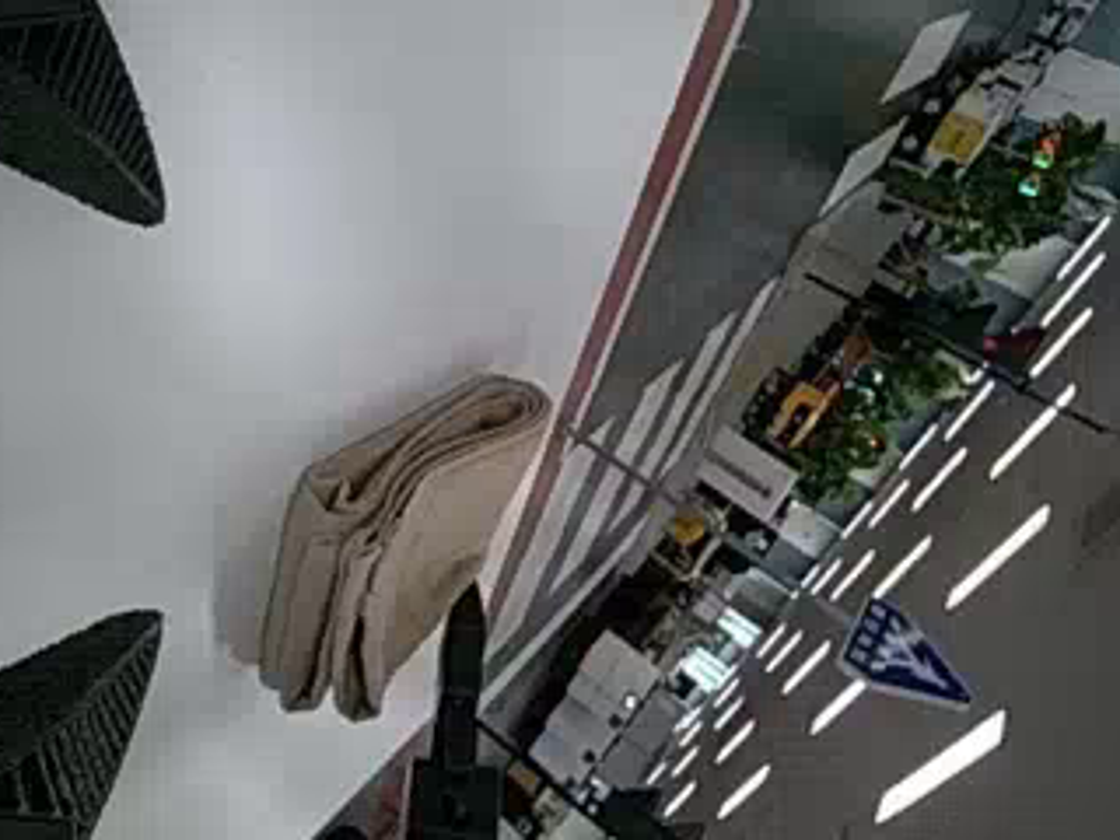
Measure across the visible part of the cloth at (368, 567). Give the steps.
Actual size ≈ 21.1 cm
Opposite edges: (302, 707), (452, 391)
Apparent size = √((452 − 302)² + (707 − 391)²) = 350 px
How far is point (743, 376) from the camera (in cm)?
681.0
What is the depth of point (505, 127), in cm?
34.9
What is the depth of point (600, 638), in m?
7.370
